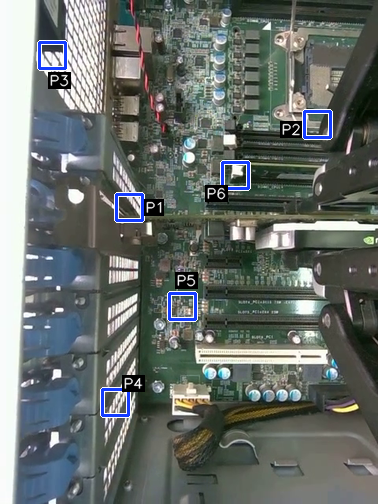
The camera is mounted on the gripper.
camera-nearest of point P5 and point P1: Point P1
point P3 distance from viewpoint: 11.1 cm
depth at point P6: 20.0 cm
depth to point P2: 22.1 cm
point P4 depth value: 13.5 cm
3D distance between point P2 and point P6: 7.8 cm
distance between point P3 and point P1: 7.1 cm
